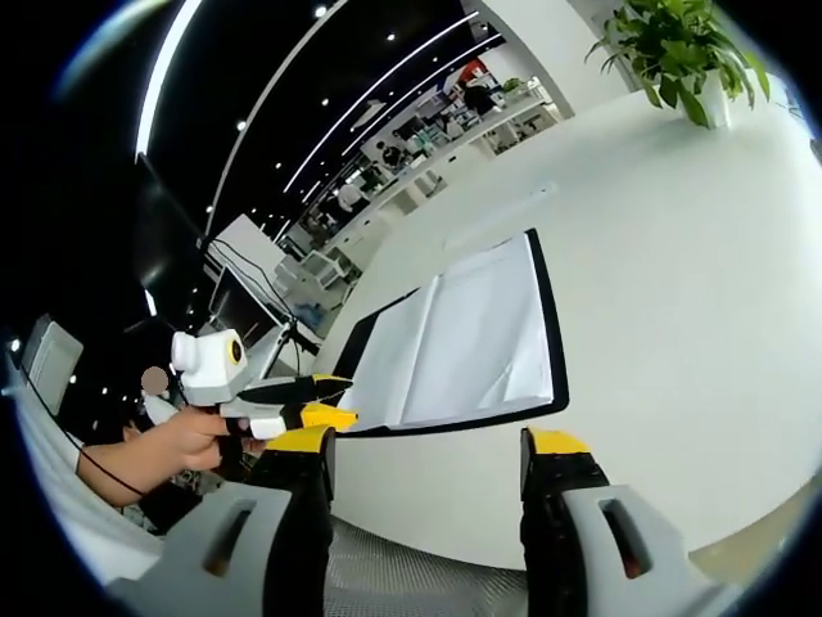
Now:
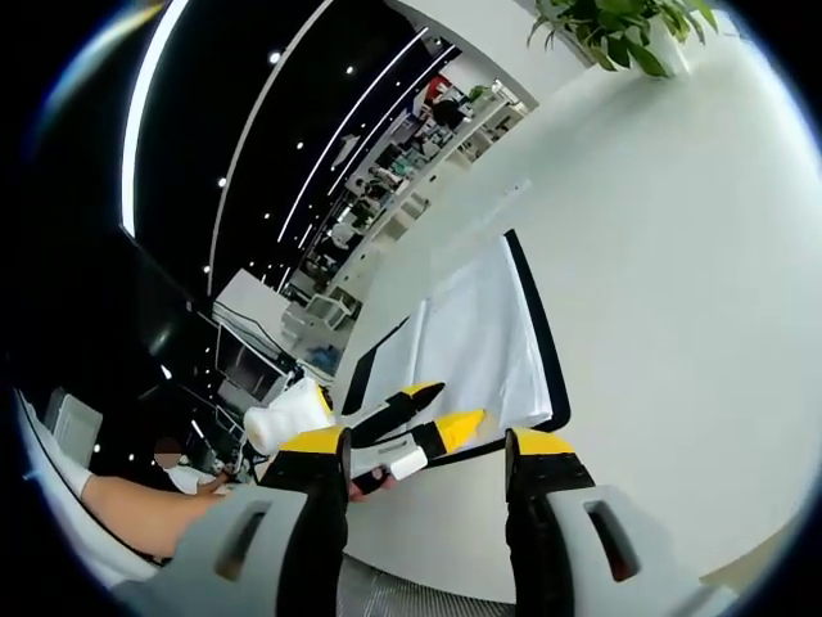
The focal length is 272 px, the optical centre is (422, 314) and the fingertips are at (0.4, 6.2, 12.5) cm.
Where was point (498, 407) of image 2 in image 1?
[503, 386]
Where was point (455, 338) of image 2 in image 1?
[465, 318]
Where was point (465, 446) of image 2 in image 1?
[467, 417]
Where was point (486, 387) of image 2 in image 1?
[491, 367]
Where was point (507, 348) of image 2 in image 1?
[517, 336]
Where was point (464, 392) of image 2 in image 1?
[470, 368]
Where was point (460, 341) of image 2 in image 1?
[470, 321]
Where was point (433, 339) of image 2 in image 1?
[442, 315]
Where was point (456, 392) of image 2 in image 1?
[462, 367]
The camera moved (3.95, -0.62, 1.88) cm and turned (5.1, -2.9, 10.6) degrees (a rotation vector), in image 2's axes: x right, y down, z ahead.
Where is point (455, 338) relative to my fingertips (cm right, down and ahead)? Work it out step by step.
Same point in image 1: (465, 318)
Lens distortion: small
Corrected for the turn = (465, 318) rotated by (-5.1, 2.9, -10.6) degrees = (482, 333)
Disparity in x = 482 - 455 = 27 px
Pixels from centre = 482 - 422 = 60 px
Depth = (focal length · move right - pixels from centre · move ahead) / disparity = (272 · 3.95 - 60 · 1.88) / 27 = (1074.4 - 112.8) / 27 = 961.6 / 27 = 35.6 cm
Right of the camera = (x - centre x) · depth / focal length = (455 - 422) · 35.6 / 272 = 4.3 cm
Down from the camera = (y - centre y) · depth / focal length = (338 - 314) · 35.6 / 272 = 3.1 cm
Offset = (right, down, depth) - fingertips = (4.3, 3.1, 35.6) - (0.4, 6.2, 12.5) = (3.9, -3.1, 23.1) cm
Would closing now pinch that exact spot? no
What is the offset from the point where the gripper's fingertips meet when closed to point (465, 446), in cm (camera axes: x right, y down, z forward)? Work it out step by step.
Same point in image 1: (467, 417)
Lens distortion: small
Corrected for the turn = (467, 417) rotated by (-5.1, 2.9, -10.6) degrees = (505, 435)
Disparity in x = 505 - 465 = 40 px
Pixels from centre = 505 - 422 = 83 px
Depth = (focal length · move right - pixels from centre · move ahead) / disparity = (272 · 3.95 - 83 · 1.88) / 40 = (1074.4 - 156.04) / 40 = 918.36 / 40 = 23.0 cm
Right of the camera ≈ 4.0 cm
Down from the camera ≈ 12.4 cm
Offset = (right, down, depth) - fingertips = (4.0, 12.4, 23.0) - (0.4, 6.2, 12.5) = (3.6, 6.2, 10.5) cm
Would closing now pinch that exact spot? no
